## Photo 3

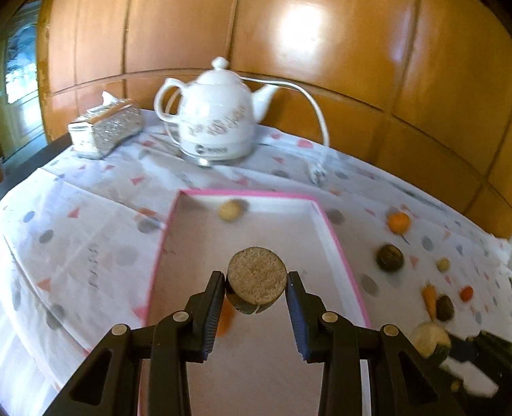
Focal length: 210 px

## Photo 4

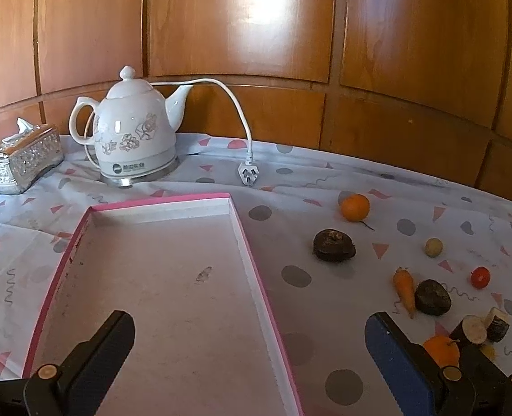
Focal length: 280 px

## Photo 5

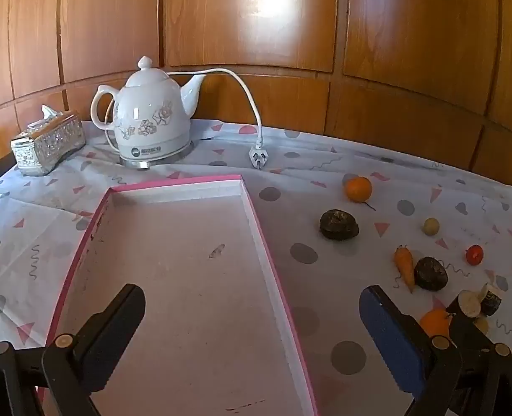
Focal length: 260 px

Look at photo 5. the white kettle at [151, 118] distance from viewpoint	38 centimeters
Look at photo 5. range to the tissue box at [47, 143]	41 centimeters
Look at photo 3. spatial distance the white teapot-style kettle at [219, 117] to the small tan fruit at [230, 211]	17 centimeters
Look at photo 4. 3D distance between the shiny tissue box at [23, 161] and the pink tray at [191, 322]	49 centimeters
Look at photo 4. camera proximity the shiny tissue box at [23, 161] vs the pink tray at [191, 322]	The pink tray
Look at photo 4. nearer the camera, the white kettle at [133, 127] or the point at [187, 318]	The point at [187, 318]
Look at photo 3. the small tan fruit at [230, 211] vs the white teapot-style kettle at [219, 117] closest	The small tan fruit
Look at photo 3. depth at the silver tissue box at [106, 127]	35 centimeters
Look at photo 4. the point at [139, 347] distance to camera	18 centimeters
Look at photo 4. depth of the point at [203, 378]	17 centimeters
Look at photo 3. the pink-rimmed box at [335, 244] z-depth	22 centimeters
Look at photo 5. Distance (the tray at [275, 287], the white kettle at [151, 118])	34 centimeters
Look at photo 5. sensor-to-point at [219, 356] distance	17 centimeters
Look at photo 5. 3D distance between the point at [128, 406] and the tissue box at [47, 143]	53 centimeters
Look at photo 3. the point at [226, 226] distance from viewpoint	25 centimeters
